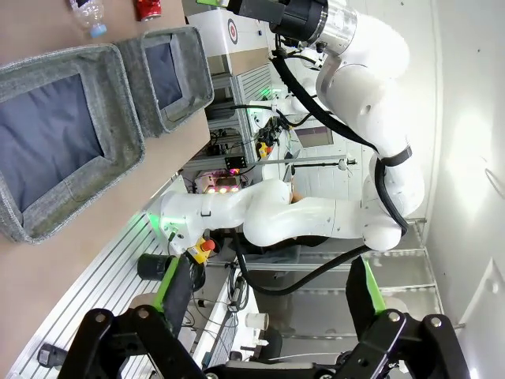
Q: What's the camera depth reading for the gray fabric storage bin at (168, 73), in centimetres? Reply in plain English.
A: The range from the camera to the gray fabric storage bin at (168, 73) is 68.7 centimetres.
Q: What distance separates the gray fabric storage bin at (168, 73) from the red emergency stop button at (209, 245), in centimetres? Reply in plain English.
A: In the real scene, the gray fabric storage bin at (168, 73) and the red emergency stop button at (209, 245) are separated by 60.2 centimetres, point to point.
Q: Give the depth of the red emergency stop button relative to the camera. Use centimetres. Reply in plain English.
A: The red emergency stop button has a depth from the camera of 101.1 centimetres.
